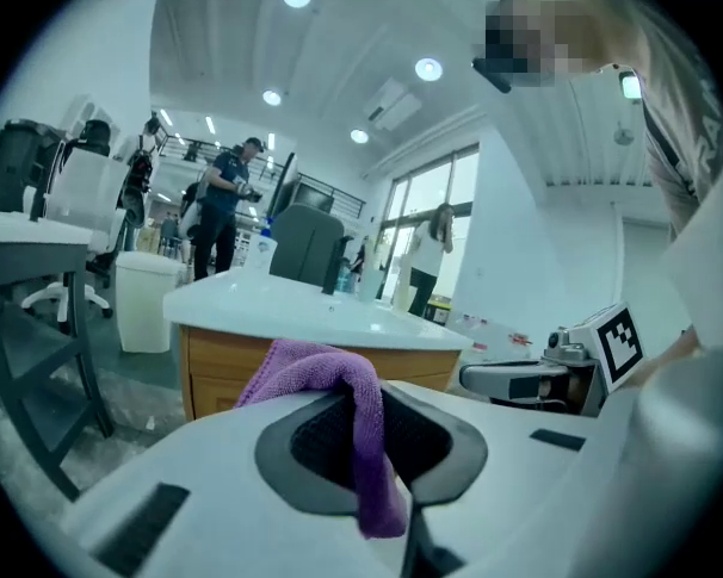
Q: I need to know which of the surface at 456,312 and the surface at 346,130 is farther from the camera. Tell me briefly.
A: The surface at 346,130.
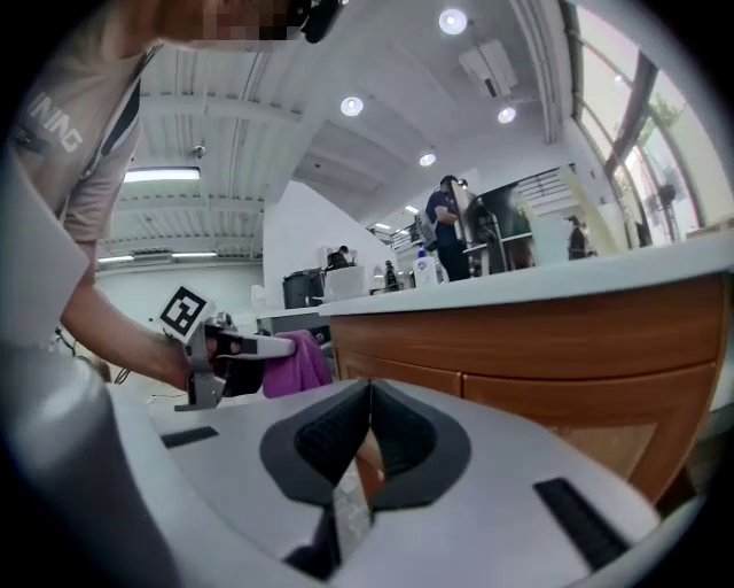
Q: I need to know which of the surface at 312,324 and the surface at 309,229 is farther from the camera. Tell me briefly.
A: The surface at 309,229.
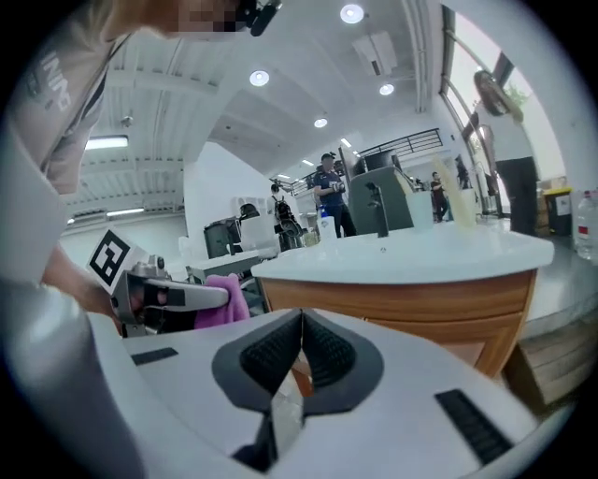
Q: I need to know which of the surface at 370,296 and the surface at 204,155 is farther from the camera. Tell me briefly.
A: The surface at 204,155.
